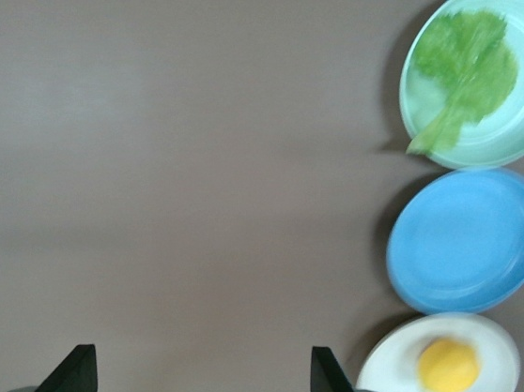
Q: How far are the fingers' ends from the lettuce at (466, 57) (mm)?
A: From the fingertips, the distance to the lettuce at (466, 57) comes to 438 mm.
